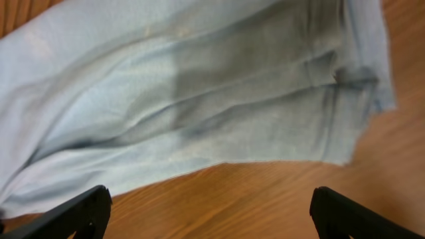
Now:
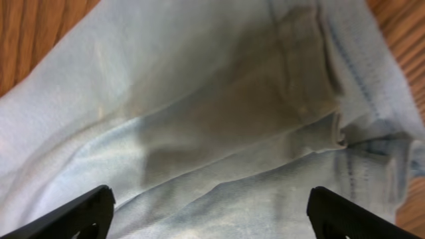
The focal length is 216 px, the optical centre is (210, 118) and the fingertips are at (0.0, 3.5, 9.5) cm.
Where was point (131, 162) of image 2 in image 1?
[163, 79]
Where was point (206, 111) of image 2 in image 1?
[237, 41]
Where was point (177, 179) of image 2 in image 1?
[203, 96]
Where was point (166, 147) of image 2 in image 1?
[196, 69]
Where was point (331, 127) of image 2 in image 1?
[330, 62]
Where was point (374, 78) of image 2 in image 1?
[366, 33]
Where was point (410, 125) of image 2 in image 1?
[381, 72]
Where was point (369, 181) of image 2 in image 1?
[345, 110]
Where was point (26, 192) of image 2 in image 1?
[61, 99]
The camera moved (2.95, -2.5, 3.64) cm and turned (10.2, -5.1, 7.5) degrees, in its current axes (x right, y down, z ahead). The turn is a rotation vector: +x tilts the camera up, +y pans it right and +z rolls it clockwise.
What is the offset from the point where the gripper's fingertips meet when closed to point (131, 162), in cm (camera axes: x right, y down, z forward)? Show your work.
Match in image 1: (163, 79)
Lens distortion: small
Without the rotation = (163, 79) rotated by (-10.2, 5.1, -7.5) degrees = (181, 123)
Disparity in x = 181 - 131 = 50 px
Pixels from centre = 181 - 210 = -29 px
Depth = (focal length * move right - pixels from centre * move ahead) / disparity = (216 * 2.95 - (-29) * 3.64) / 50 = (637.2 - (-105.56)) / 50 = 742.76 / 50 = 14.9 cm
Right of the camera = (x - centre x) * depth / focal length = (131 - 210) * 14.9 / 216 = -5.4 cm
Down from the camera = (y - centre y) * depth / focal length = (162 - 118) * 14.9 / 216 = 3.0 cm
From the fingertips = (right, down, depth) - fingertips = (-5.4, 3.0, 14.9) - (0.0, 3.5, 9.5) = (-5.4, -0.5, 5.4) cm
Between the fingers? no
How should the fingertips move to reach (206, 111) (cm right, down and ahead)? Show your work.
Match in image 1: (237, 41)
Lens distortion: small
Without the rotation = (237, 41) rotated by (-10.2, 5.1, -7.5) degrees = (247, 77)
Disparity in x = 247 - 206 = 41 px
Pixels from centre = 247 - 210 = 37 px
Depth = (focal length * move right - pixels from centre * move ahead) / disparity = (216 * 2.95 - 37 * 3.64) / 41 = (637.2 - 134.68) / 41 = 502.52 / 41 = 12.3 cm
Right of the camera = (x - centre x) * depth / focal length = (206 - 210) * 12.3 / 216 = -0.2 cm
Down from the camera = (y - centre y) * depth / focal length = (111 - 118) * 12.3 / 216 = -0.4 cm
From the fingertips = (right, down, depth) - fingertips = (-0.2, -0.4, 12.3) - (0.0, 3.5, 9.5) = (-0.2, -3.9, 2.8) cm
Between the fingers? no
